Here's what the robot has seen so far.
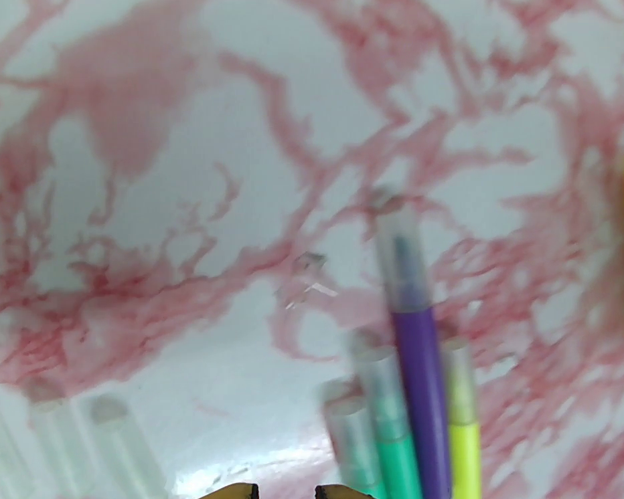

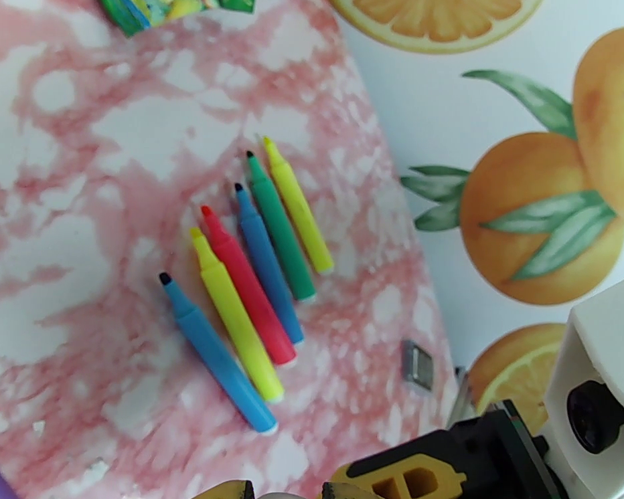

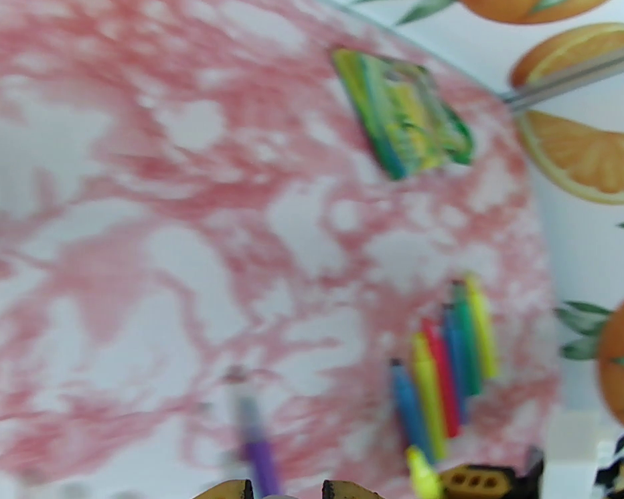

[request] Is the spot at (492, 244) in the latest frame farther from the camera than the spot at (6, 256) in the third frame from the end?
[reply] Yep
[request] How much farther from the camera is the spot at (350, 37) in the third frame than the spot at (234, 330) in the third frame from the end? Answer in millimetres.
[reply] 269
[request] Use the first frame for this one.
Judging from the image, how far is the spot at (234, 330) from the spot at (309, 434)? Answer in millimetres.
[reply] 51
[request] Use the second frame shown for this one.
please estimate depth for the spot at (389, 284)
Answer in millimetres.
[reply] 505
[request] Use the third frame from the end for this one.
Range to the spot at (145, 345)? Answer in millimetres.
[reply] 144
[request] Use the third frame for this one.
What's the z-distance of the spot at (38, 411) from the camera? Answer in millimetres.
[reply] 180
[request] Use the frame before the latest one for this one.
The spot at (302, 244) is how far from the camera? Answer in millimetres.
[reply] 365
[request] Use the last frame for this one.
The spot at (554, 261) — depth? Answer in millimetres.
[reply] 718
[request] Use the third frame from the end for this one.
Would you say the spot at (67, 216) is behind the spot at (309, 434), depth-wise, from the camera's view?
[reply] Nope
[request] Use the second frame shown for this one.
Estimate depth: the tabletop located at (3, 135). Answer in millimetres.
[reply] 172
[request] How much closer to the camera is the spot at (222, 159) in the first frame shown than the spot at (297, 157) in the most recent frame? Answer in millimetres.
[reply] 184
